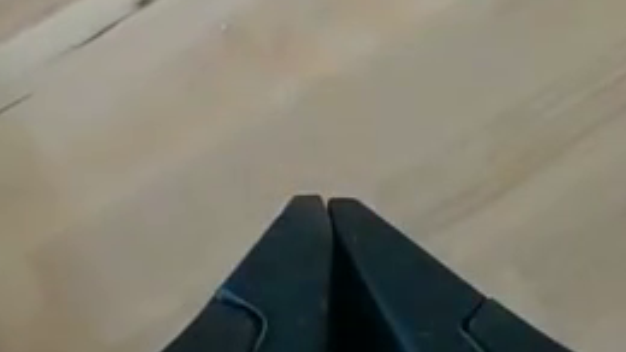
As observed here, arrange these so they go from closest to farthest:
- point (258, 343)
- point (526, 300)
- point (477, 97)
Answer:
point (258, 343) → point (526, 300) → point (477, 97)

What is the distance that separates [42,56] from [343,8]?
0.120 metres

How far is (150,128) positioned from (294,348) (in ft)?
0.739

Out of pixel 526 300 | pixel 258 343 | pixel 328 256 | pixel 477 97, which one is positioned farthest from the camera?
pixel 477 97

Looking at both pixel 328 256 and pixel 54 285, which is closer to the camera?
pixel 328 256

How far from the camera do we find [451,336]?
0.070 meters

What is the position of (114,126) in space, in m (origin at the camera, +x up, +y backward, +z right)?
(0.018, -0.284, -0.074)

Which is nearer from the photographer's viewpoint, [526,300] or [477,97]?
[526,300]

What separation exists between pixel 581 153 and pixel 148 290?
14.9 centimetres

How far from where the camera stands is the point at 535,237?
0.250 meters

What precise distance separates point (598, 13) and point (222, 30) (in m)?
0.135

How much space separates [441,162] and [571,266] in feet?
0.168

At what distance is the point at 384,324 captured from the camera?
0.249 feet

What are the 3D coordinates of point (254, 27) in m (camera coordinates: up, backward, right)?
(0.056, -0.291, -0.023)

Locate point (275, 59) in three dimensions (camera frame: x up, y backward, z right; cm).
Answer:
(4.3, -28.4, -1.4)

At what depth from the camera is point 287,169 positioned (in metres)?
0.269

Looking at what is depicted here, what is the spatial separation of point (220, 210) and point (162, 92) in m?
0.052

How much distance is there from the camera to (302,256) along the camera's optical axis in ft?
0.283

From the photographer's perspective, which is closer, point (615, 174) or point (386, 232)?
point (386, 232)

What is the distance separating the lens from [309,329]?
0.231 feet

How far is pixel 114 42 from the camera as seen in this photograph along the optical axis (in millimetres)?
297

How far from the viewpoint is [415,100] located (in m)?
0.272

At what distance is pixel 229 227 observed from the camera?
0.868 ft
